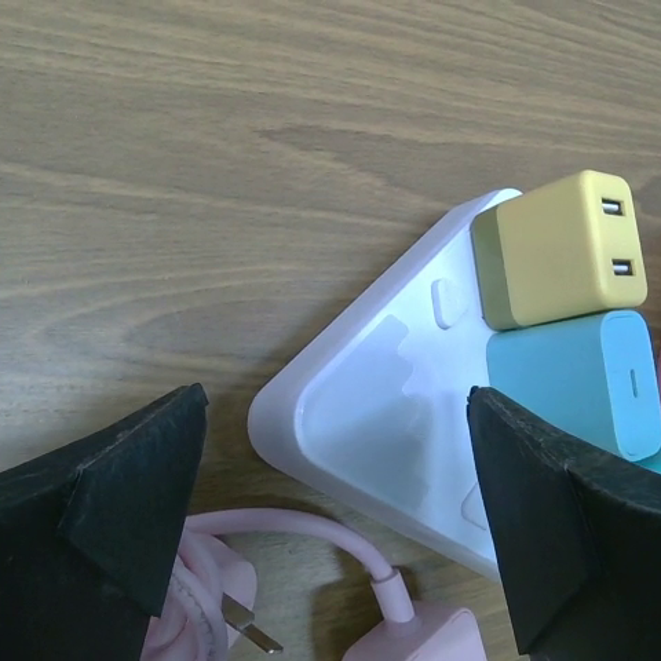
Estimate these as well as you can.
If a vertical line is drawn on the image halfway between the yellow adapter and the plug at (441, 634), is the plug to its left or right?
Left.
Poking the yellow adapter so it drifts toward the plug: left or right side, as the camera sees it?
Right.
